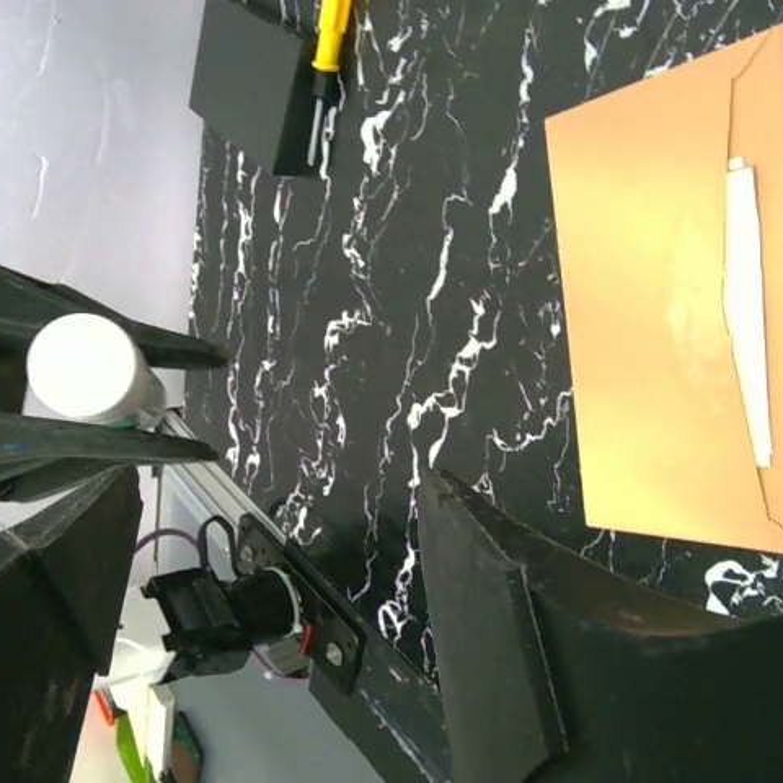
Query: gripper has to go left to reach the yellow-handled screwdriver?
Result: No
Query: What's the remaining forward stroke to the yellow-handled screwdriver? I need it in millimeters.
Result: 414mm
